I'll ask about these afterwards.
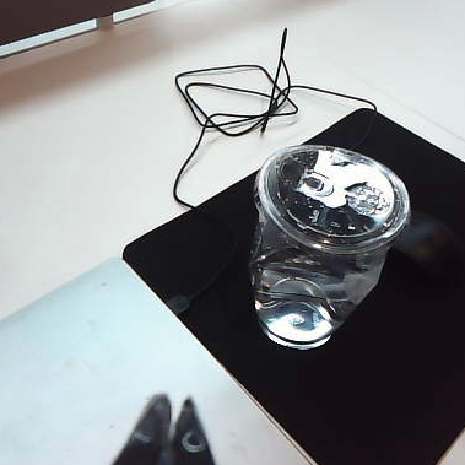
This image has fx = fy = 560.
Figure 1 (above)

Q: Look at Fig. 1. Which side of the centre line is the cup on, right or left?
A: right
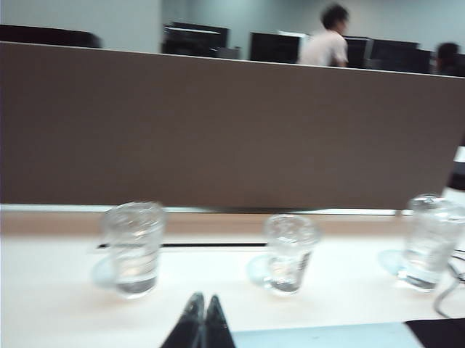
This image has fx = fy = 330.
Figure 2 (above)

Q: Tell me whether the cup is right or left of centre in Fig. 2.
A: left
